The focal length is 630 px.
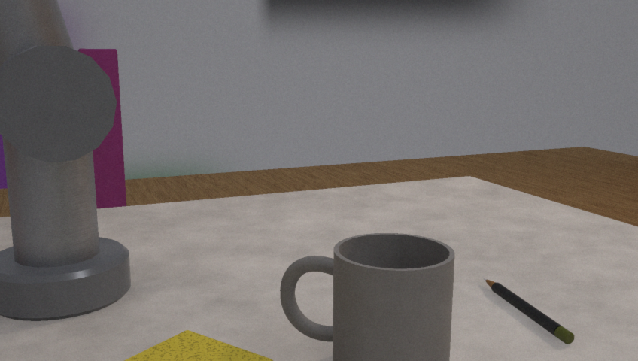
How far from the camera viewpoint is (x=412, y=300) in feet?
1.146

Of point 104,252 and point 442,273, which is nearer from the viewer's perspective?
point 442,273

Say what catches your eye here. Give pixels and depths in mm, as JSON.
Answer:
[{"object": "pen", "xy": [532, 312], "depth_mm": 467}, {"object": "mug", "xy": [381, 298], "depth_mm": 350}]

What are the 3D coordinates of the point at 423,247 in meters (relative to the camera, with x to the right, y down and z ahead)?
(0.068, 0.043, 0.406)

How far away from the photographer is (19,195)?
0.469 metres

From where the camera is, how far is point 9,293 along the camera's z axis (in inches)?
18.09

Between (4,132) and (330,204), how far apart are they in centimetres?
46.0

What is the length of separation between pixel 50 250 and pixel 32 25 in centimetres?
16.5

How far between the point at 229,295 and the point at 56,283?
0.132m

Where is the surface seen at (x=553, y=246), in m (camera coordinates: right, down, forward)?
(0.242, 0.068, 0.649)

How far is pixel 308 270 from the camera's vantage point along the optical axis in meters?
0.395

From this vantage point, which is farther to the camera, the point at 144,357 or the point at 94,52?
the point at 94,52

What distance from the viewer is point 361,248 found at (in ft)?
1.345

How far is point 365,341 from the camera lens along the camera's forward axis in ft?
1.178

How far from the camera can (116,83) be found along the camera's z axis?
1751 mm

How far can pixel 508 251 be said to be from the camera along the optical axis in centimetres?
63.2

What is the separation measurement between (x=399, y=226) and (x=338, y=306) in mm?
360

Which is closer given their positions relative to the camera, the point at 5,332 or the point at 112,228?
the point at 5,332
